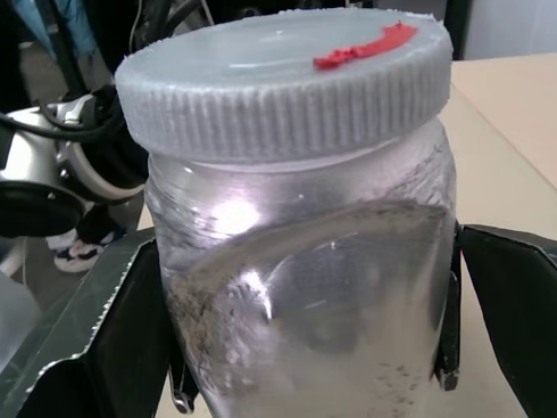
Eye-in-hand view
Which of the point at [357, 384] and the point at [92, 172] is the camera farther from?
The point at [92, 172] is the farther one.
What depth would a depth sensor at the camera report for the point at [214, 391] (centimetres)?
I'd say 7.9 cm.
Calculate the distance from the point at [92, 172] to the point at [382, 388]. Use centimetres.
The distance is about 27.4 cm.
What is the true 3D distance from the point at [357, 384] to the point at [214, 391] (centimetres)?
2.5 cm
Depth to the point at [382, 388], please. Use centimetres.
7.8 cm.
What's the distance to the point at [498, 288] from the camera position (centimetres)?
Around 8.1 cm.
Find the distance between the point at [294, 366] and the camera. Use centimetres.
Looks like 7.3 cm.
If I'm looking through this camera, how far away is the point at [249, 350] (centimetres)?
Somewhere near 7.1 cm.
